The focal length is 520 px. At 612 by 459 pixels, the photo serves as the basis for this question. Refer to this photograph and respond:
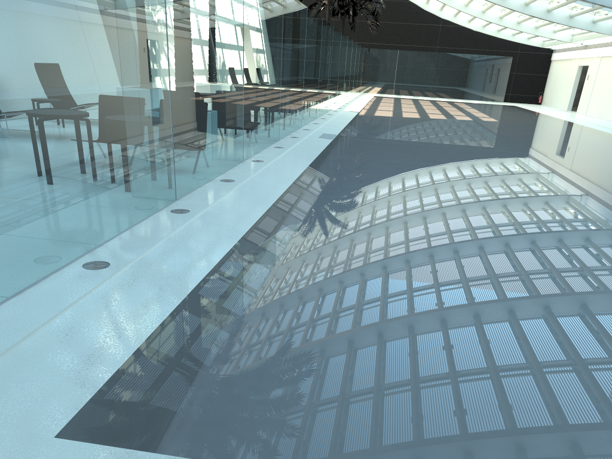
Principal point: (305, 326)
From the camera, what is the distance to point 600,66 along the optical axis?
25101 millimetres

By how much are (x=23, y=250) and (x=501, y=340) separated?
122 inches

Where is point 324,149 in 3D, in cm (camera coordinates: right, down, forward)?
(37, -351, 1035)

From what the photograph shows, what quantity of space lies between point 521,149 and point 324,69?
7.13 meters

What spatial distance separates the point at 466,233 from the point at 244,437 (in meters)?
3.99

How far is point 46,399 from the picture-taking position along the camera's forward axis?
95.7 inches

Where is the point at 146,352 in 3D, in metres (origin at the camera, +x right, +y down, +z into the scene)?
(-0.89, 0.14, 2.89)

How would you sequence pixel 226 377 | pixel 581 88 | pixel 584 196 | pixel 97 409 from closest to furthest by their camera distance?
1. pixel 97 409
2. pixel 226 377
3. pixel 584 196
4. pixel 581 88

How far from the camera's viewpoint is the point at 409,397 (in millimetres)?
2640

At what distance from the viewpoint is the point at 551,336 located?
3366 millimetres

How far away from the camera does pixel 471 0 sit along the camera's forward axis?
2525 centimetres

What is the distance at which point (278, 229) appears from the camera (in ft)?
17.0

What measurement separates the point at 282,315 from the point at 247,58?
5997mm

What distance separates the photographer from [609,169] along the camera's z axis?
33.3ft

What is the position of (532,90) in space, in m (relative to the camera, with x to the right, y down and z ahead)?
(14.80, -15.44, 34.10)

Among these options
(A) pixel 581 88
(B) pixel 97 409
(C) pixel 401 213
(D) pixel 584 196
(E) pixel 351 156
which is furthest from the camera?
(A) pixel 581 88

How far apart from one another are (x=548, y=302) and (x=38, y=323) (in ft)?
11.4

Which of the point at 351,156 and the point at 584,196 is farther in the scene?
the point at 351,156

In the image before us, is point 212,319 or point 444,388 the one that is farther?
point 212,319

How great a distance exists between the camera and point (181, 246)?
4483 millimetres

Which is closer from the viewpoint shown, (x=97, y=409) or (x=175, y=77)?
(x=97, y=409)

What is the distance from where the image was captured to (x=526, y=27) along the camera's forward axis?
27.2 m

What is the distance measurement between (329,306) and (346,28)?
3635 centimetres
